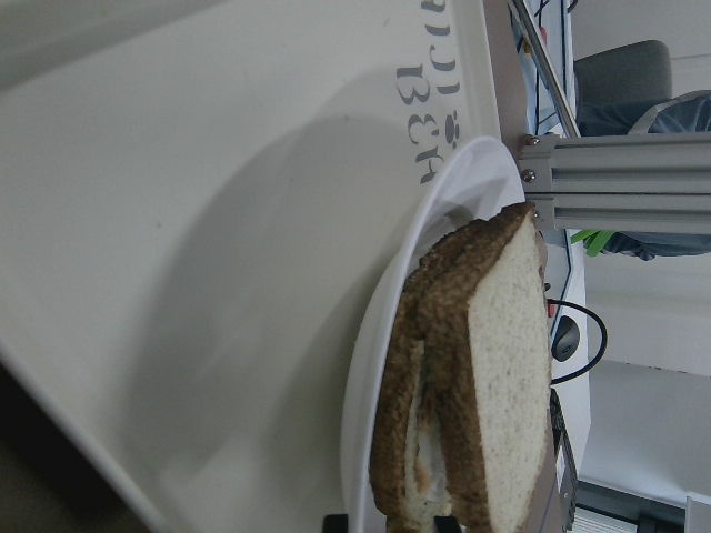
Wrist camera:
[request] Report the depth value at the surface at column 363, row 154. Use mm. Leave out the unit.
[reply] 206
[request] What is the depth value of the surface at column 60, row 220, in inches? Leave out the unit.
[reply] 4.3
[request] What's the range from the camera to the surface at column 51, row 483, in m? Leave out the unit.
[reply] 0.113
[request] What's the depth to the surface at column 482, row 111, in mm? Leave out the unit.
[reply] 297
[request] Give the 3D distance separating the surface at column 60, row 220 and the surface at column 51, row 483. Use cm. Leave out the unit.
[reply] 5.8
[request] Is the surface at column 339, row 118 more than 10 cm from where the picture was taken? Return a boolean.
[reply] True
